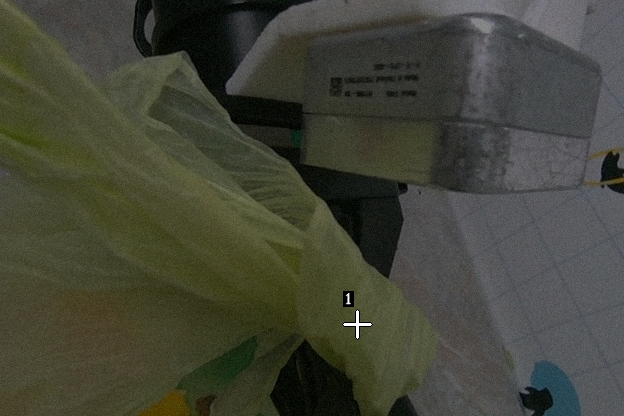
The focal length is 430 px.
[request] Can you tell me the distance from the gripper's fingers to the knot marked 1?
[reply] Approximately 0.025 m
